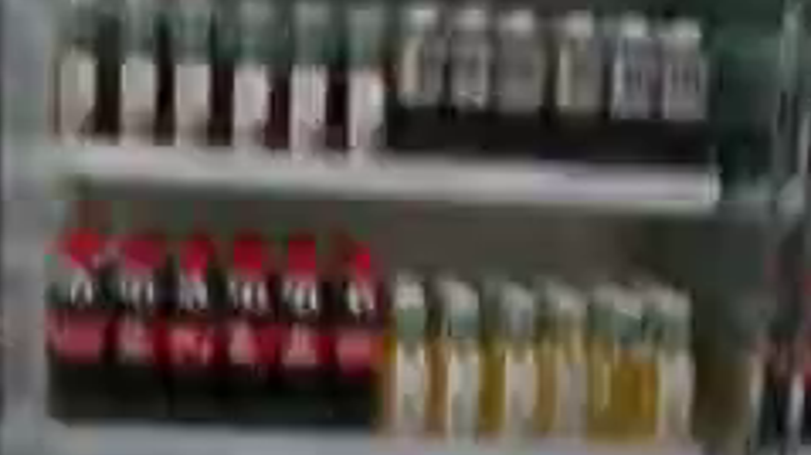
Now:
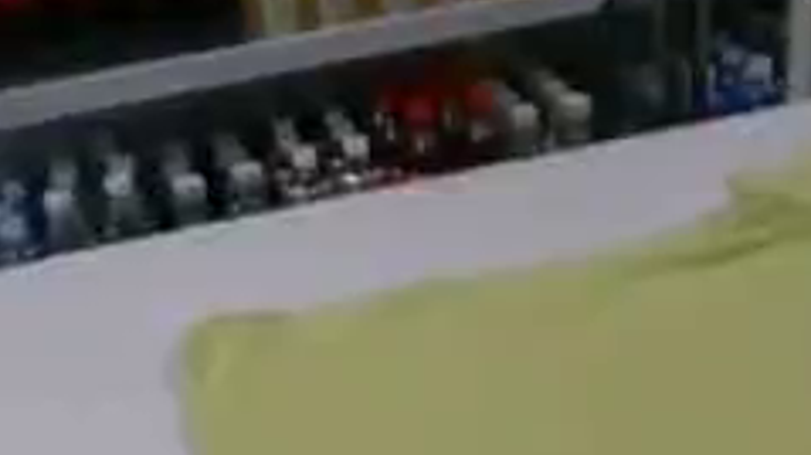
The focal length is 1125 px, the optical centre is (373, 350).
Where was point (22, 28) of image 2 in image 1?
[192, 387]
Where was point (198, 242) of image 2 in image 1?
out of view
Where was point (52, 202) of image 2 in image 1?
out of view
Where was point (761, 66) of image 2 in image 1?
out of view
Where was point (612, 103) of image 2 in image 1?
out of view
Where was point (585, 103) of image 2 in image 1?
out of view
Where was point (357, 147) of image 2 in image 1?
out of view
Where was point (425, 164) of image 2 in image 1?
out of view
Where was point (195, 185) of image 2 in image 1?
out of view
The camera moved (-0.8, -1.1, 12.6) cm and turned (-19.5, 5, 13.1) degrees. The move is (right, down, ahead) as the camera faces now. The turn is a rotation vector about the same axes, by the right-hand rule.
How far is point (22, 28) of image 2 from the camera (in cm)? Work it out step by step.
Match in image 1: (192, 387)
Lens distortion: small
With the camera's turn undone = (192, 387) rotated by (19.5, -5, -13.1) degrees = (48, 49)
Disparity in x = 48 - 22 = 26 px
Pixels from centre = 48 - 373 = -325 px
Depth = (focal length × move right - pixels from centre × move ahead) / disparity = (1125 × (-0.8) - (-325) × 12.6) / 26 = (-900 - (-4095)) / 26 = 3195 / 26 = 122.9 cm
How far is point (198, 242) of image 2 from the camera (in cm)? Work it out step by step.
Match in image 1: out of view, so can't triangulate
Depth by eye ≈ 61.9 cm
